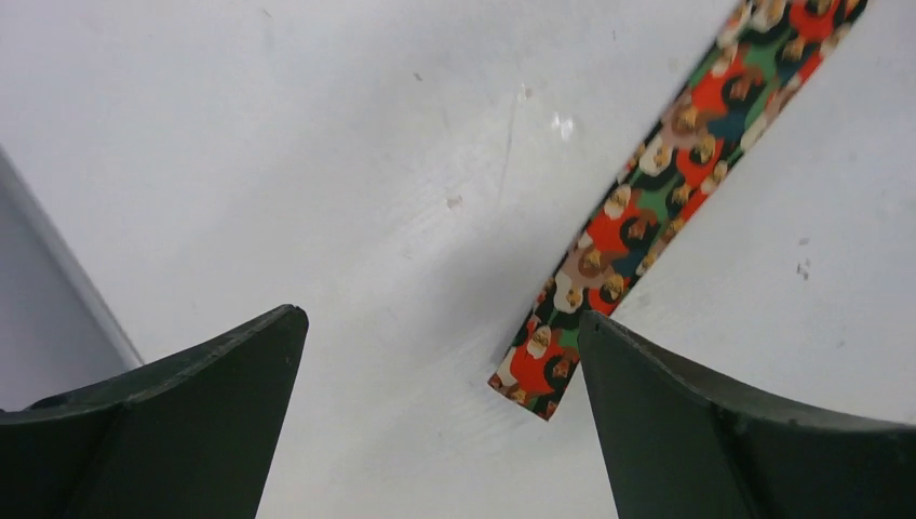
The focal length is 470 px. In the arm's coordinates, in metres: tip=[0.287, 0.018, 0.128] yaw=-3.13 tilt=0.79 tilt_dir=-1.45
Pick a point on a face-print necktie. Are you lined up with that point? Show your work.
Face-print necktie: at (780, 35)
Going straight down, the gripper lands at: (473, 274)
Offset right in the picture ≈ 0.154 m
Offset up in the picture ≈ 0.125 m
Picture right, in the arm's axes = (cos(yaw), sin(yaw)) = (cos(-3.13), sin(-3.13)) = (-1.000, -0.012)
Picture up, in the arm's axes = (-sin(yaw), cos(yaw)) = (0.012, -1.000)
Move = offset right · picture right + offset up · picture up = 0.154 · (-1.000, -0.012) + 0.125 · (0.012, -1.000) = (-0.152, -0.127) m
Goal = tip + move = (0.287, 0.018) + (-0.152, -0.127) = (0.135, -0.109) m
Distance to move = √((-0.152)² + (-0.127)²) = 0.198 m
Lined up (within 0.02 m)? 0.198 ≥ 0.02, so no
